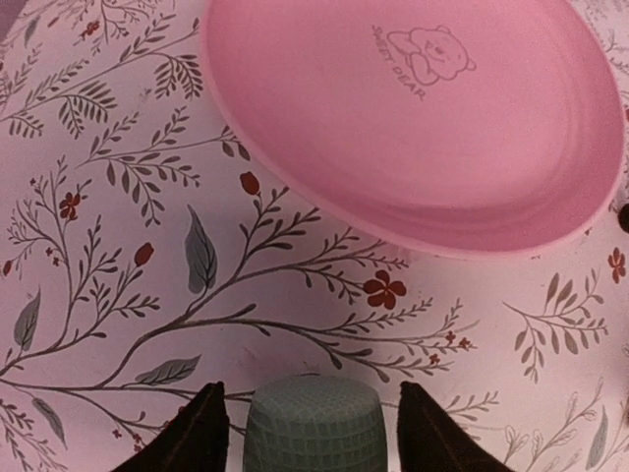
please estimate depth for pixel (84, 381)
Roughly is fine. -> Looking through the camera, pixel (84, 381) is about 4 in away.
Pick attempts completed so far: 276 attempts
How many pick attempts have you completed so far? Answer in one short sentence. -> I have completed 276 pick attempts so far.
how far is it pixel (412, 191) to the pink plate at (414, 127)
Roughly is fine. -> In the real scene, pixel (412, 191) and the pink plate at (414, 127) are separated by 1 in, point to point.
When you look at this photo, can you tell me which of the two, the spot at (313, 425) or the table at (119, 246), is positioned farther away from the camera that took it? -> Of the spot at (313, 425) and the table at (119, 246), the one sitting further away is the table.
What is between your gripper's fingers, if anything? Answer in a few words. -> A grey-green object with a grid-like texture
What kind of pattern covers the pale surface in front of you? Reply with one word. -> Floral
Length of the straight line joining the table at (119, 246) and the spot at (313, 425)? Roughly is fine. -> The segment joining the table at (119, 246) and the spot at (313, 425) has a length of 4 in.
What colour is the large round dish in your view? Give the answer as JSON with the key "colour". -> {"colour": "pink"}
